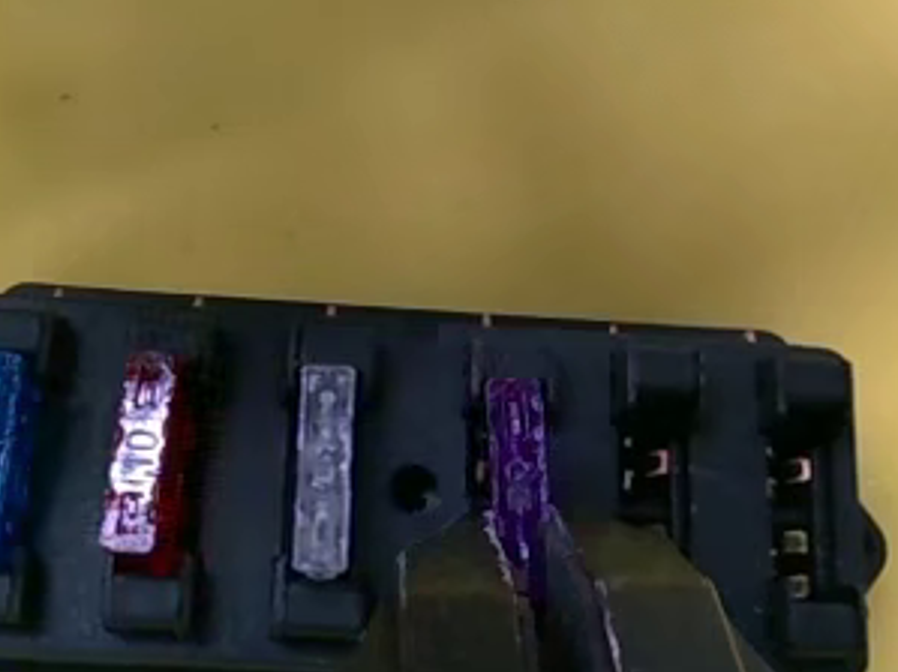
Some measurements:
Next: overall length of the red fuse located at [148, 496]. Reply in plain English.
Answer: I'd say 22 millimeters.
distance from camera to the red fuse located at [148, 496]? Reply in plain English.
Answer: Looks like 110 millimeters.
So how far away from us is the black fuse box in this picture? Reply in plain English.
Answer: Maybe 111 millimeters.
